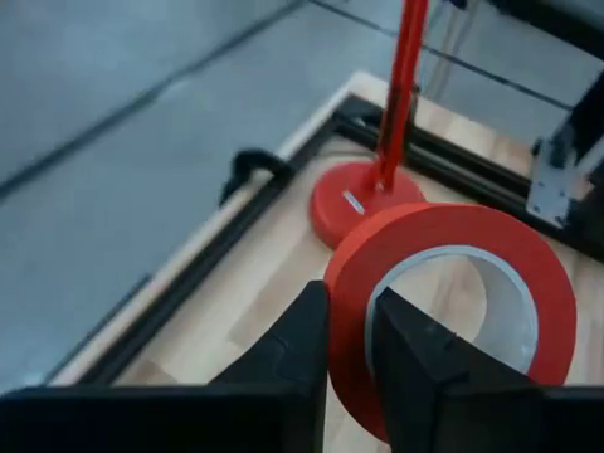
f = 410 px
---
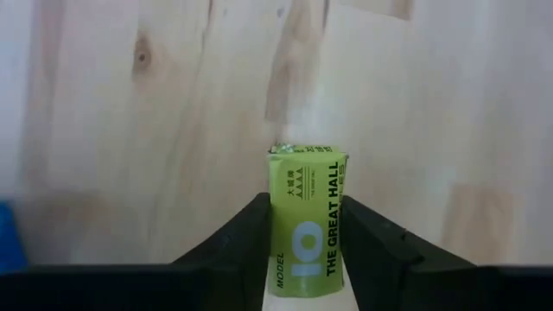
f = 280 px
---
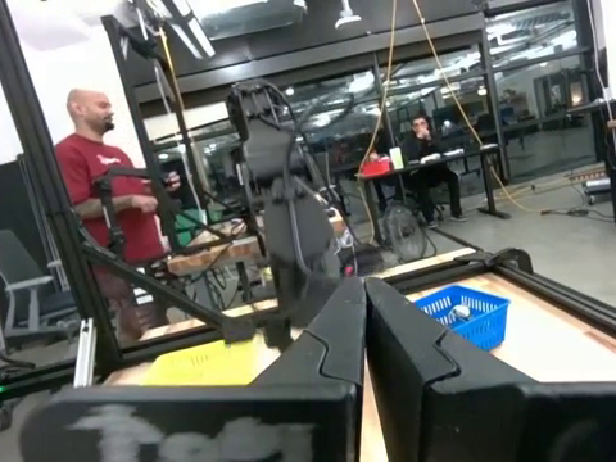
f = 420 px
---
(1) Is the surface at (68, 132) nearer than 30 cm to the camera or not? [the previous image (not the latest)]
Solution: Yes
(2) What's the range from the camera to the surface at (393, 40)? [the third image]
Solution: The camera is 411.9 cm from the surface at (393, 40).
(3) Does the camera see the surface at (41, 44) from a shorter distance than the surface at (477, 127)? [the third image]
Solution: Yes
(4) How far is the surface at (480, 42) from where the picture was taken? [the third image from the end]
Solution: Approximately 294.3 cm.
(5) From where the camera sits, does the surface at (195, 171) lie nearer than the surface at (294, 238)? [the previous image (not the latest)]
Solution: No
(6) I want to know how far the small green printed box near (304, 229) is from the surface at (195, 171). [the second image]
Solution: Close to 7.8 cm.
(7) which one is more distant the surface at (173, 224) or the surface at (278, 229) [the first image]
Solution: That's the surface at (173, 224).
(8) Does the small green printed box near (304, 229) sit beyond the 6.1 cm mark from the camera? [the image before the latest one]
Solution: Yes
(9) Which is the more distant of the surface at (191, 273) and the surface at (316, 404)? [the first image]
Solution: That would be the surface at (191, 273).
